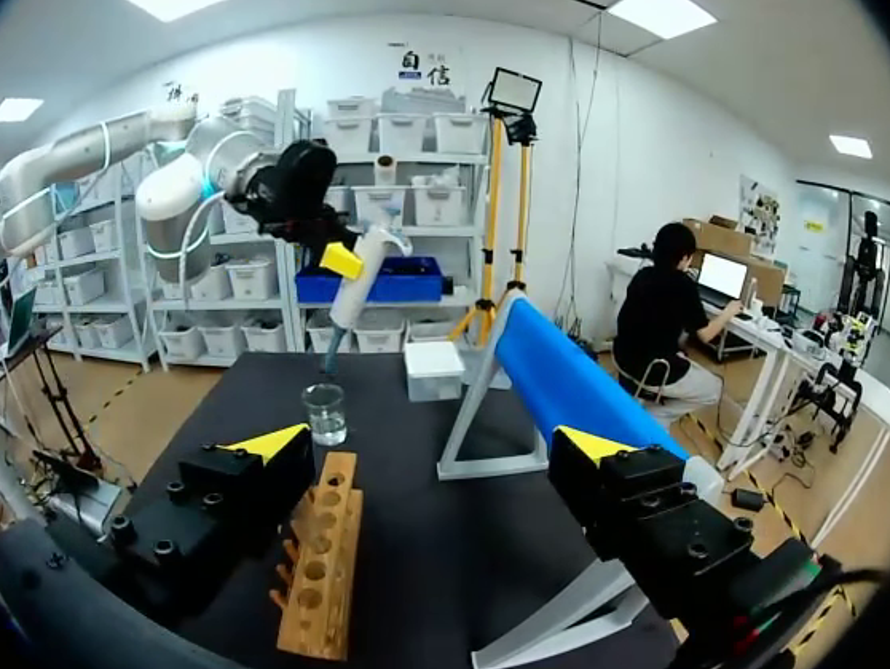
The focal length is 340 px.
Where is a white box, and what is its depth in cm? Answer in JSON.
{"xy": [439, 206], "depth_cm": 179.5}
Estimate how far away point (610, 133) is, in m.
2.215
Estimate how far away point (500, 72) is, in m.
1.321
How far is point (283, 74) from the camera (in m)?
1.840
